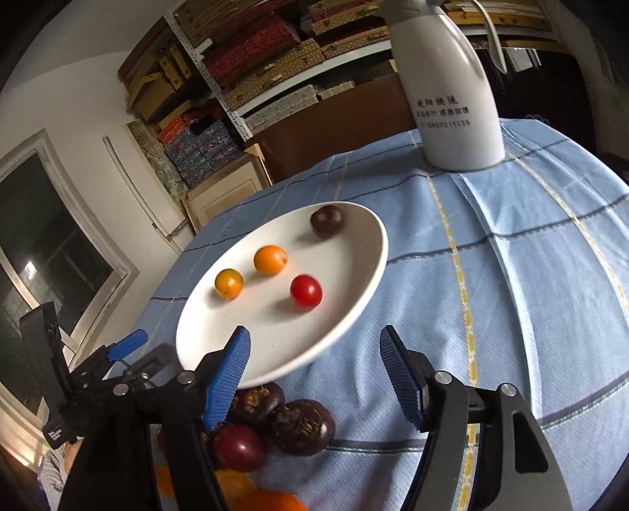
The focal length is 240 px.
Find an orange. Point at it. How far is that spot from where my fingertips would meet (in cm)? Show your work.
Where the fingertips would meet: at (318, 334), depth ≈ 12.9 cm
Orange: at (269, 260), depth ≈ 27.8 cm
Forward = object depth − fingertip depth = 27.8 − 12.9 = 14.9 cm
Right of the fingertips ≈ -5.5 cm
Down from the fingertips ≈ -4.6 cm
Distance = √(forward² + right² + down²) = √(14.9² + (-5.5)² + (-4.6)²) = 16.5 cm
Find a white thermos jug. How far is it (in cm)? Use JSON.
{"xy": [442, 107], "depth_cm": 23.0}
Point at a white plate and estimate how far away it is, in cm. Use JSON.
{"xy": [348, 263], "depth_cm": 24.2}
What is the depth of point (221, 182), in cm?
121.0
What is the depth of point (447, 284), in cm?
17.6
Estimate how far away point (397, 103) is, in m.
0.838
